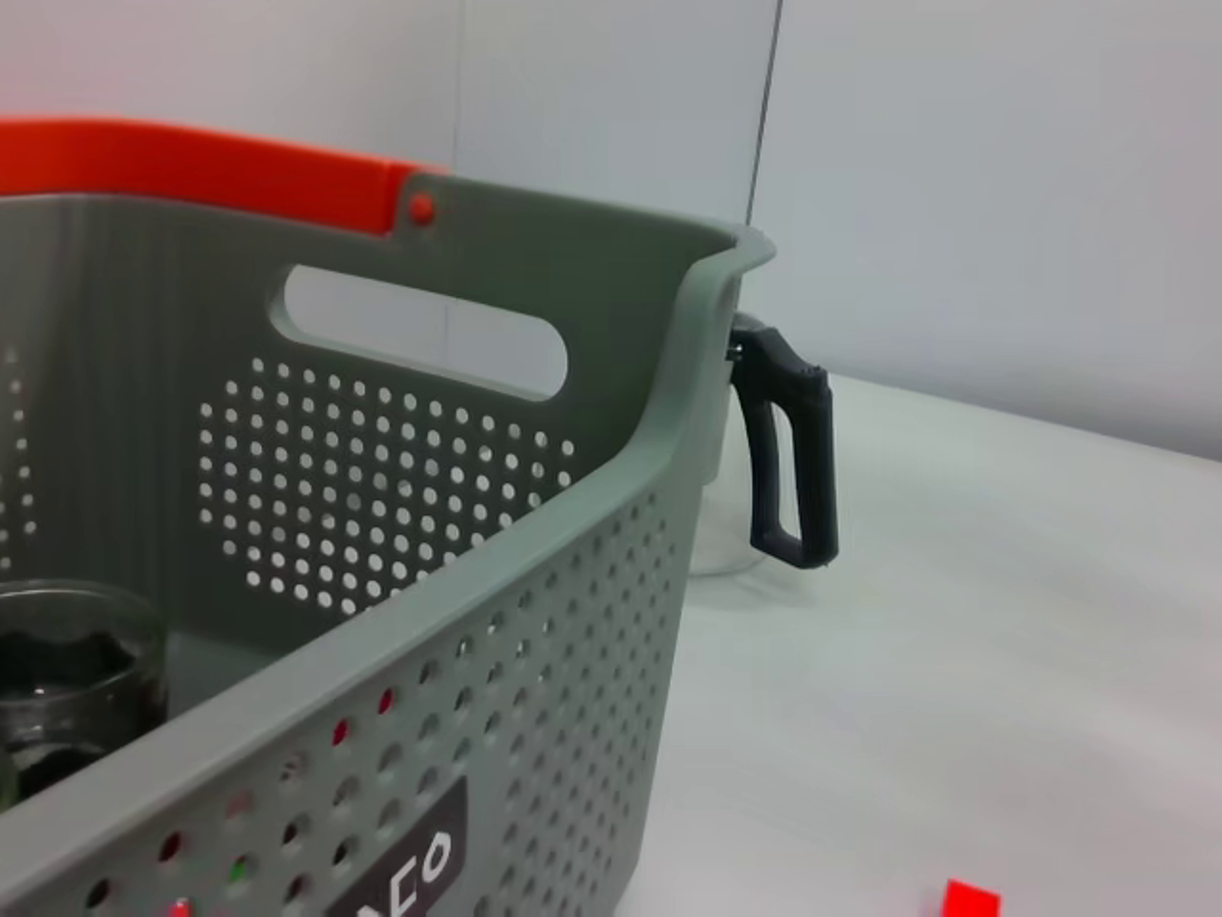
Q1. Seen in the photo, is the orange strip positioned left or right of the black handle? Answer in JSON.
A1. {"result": "left"}

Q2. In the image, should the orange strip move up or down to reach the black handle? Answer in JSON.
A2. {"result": "down"}

